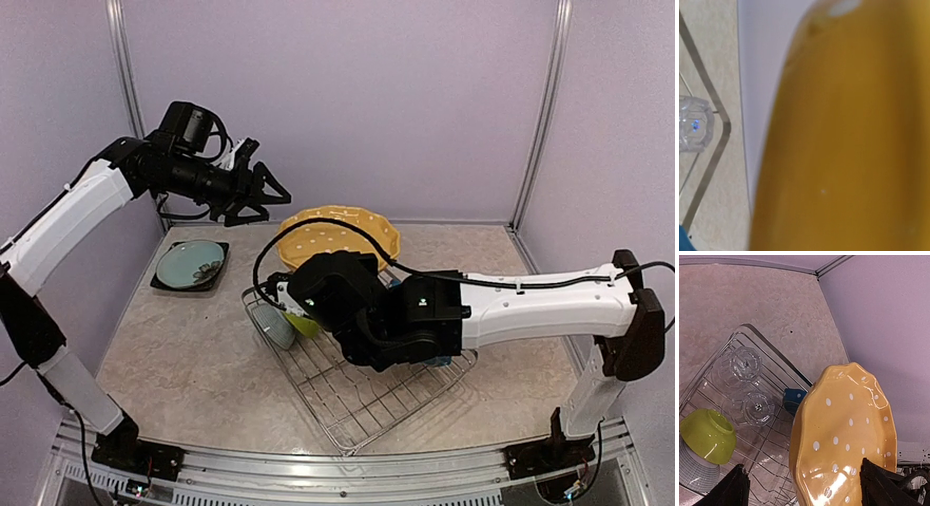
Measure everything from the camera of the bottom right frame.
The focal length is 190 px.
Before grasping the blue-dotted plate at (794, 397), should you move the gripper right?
nope

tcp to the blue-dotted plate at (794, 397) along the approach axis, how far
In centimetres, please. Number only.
25.7

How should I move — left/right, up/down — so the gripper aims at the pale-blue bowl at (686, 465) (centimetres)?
17.1 left, 11.9 down

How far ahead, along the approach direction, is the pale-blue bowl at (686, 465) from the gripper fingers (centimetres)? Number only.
7.8

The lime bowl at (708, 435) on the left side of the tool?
yep

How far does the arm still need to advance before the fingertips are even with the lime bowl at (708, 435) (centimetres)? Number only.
12.8

